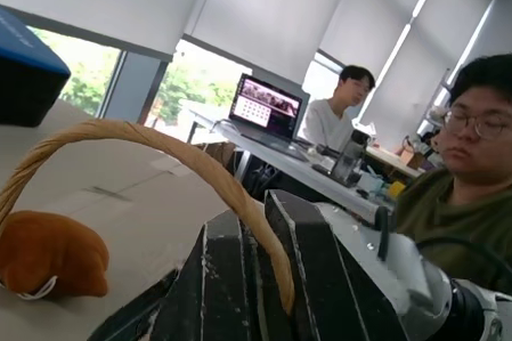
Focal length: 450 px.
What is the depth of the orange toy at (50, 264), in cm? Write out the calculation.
Actual size ≈ 6.0 cm
Endpoints: (50, 213), (50, 293)
Size in pixels = 293 - 213 = 80 px
Depth = focal length · actual size / size in pixels = 450 · 6.0 / 80 = 33.8 cm
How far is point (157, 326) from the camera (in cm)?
6.3
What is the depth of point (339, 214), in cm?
29.1
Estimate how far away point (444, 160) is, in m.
0.907
